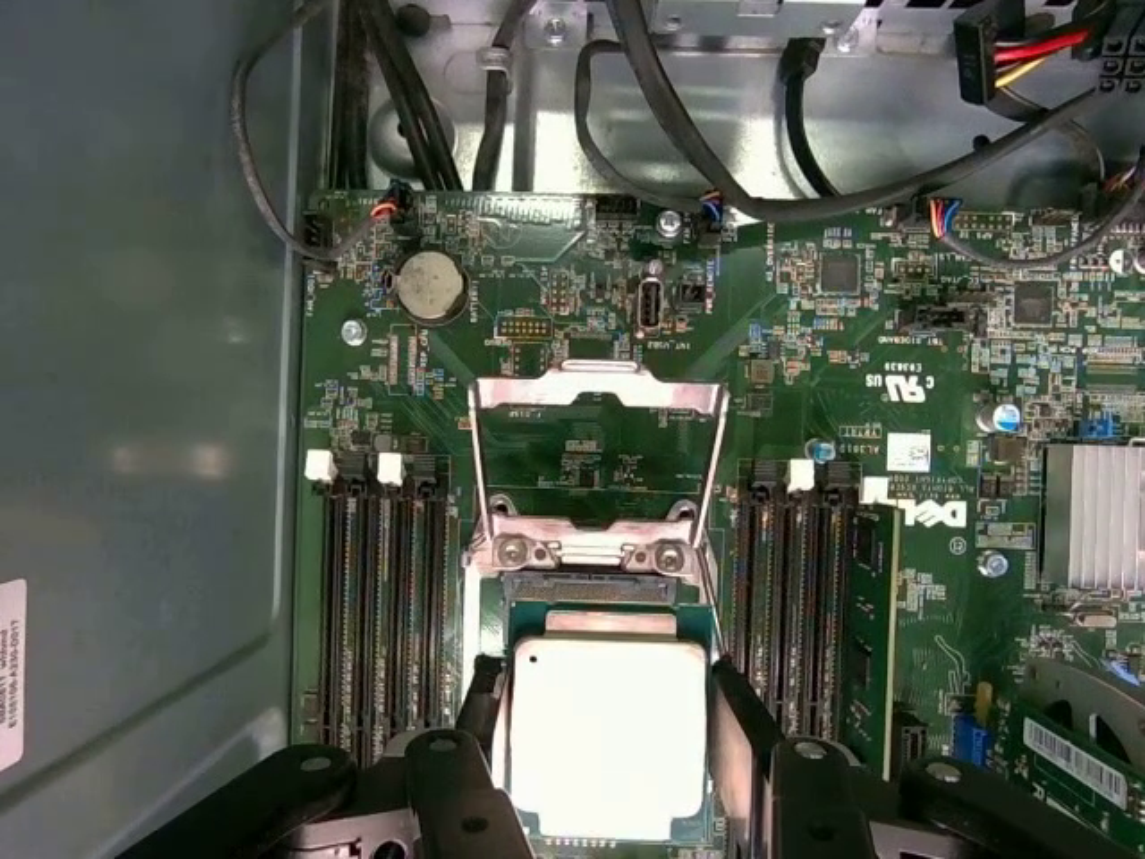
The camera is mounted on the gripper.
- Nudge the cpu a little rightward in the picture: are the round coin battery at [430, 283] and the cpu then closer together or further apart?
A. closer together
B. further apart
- B
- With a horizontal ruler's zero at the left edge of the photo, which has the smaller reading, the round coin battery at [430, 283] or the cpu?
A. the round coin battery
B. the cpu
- A
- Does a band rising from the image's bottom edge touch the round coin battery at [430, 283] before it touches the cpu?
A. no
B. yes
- A
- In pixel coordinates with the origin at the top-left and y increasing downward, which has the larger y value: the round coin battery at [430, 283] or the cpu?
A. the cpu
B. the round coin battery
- A
